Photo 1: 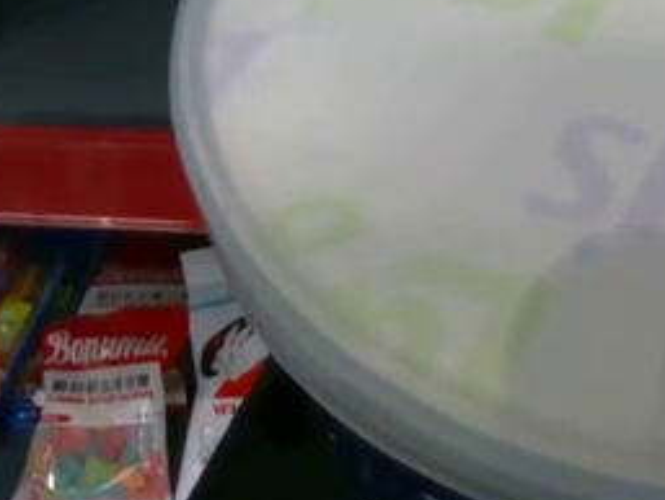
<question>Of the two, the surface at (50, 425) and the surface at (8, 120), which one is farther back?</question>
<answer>surface at (50, 425)</answer>
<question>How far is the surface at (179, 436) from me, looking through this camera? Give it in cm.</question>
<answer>71.4</answer>
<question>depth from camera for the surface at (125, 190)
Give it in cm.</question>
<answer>33.9</answer>
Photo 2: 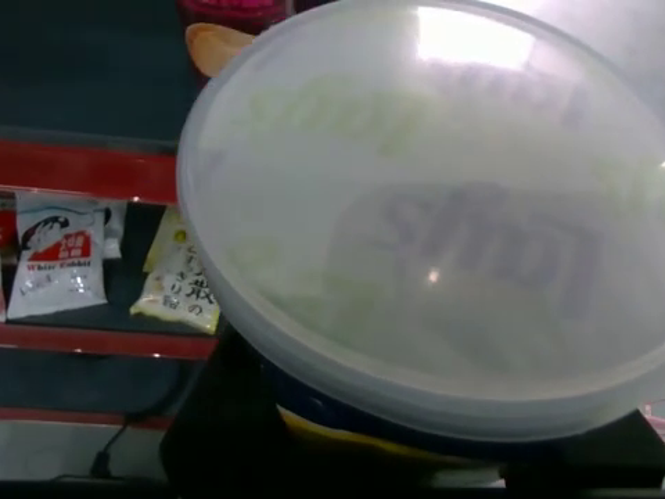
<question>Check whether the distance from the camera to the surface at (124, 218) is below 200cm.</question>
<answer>yep</answer>
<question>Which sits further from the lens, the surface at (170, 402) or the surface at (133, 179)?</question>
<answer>surface at (170, 402)</answer>
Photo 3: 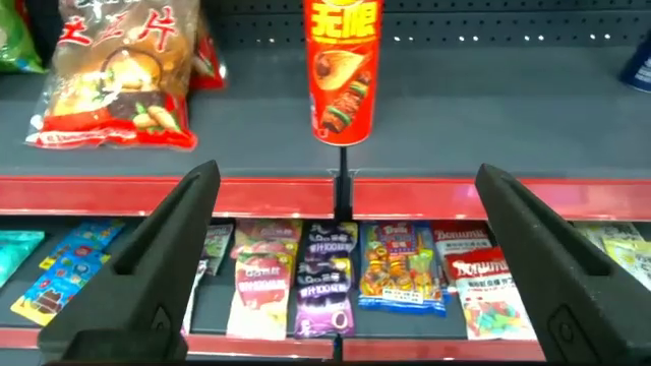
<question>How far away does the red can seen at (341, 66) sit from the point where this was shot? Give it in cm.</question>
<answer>28.9</answer>
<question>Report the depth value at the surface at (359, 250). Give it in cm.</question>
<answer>71.5</answer>
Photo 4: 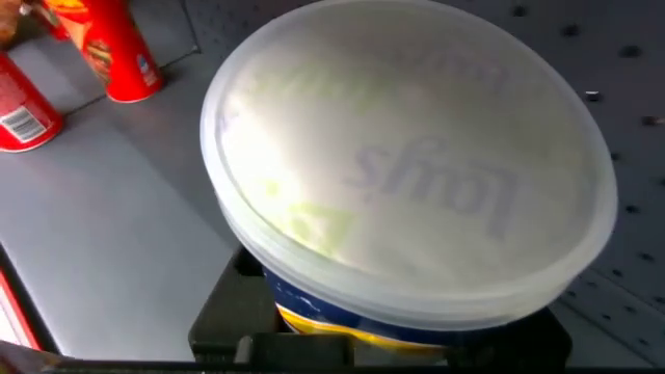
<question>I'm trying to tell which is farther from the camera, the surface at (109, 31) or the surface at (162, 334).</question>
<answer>surface at (109, 31)</answer>
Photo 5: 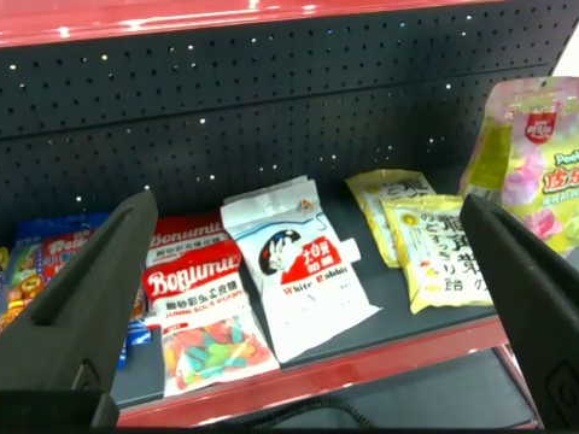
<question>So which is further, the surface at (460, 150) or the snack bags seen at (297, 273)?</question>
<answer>surface at (460, 150)</answer>
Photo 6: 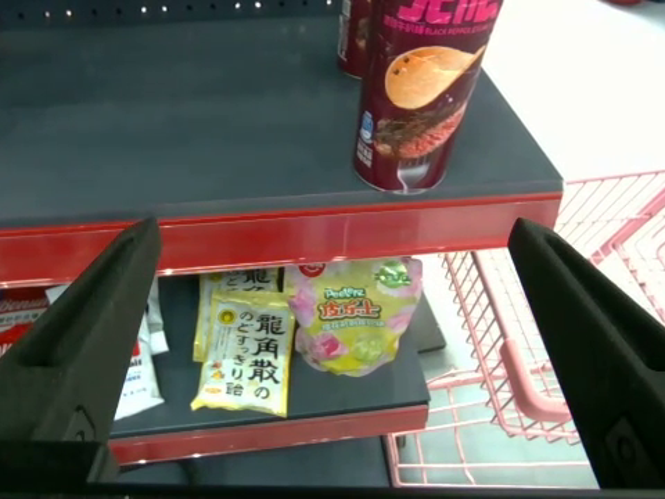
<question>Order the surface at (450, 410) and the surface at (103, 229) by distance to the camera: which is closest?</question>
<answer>surface at (103, 229)</answer>
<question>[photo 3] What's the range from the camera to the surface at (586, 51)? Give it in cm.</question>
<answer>50.1</answer>
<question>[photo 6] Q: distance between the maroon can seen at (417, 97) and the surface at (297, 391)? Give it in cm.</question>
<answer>49.3</answer>
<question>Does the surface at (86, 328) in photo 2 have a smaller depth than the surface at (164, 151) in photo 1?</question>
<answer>nope</answer>
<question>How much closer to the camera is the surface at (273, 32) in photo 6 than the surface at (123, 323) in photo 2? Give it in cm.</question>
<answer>21.7</answer>
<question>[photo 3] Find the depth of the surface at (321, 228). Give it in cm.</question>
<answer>76.0</answer>
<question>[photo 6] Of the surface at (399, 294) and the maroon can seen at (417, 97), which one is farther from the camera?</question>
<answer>surface at (399, 294)</answer>
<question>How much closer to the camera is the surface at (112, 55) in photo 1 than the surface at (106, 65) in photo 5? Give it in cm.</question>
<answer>9.1</answer>
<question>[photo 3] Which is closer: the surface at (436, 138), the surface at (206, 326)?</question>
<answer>surface at (436, 138)</answer>
